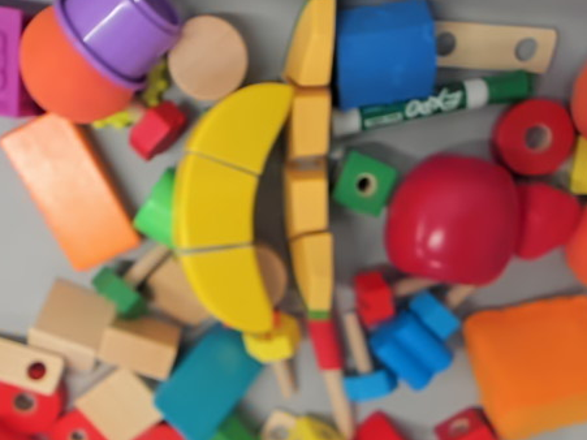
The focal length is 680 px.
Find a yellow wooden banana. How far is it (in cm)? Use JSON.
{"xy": [221, 206], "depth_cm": 35.6}
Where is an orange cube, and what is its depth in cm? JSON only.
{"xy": [538, 365], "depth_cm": 40.4}
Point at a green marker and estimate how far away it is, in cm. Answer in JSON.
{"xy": [443, 104], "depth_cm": 38.6}
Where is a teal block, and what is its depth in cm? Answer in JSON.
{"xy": [204, 384], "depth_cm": 41.7}
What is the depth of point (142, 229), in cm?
39.8
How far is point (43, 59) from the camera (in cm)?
33.5
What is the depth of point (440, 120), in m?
0.41
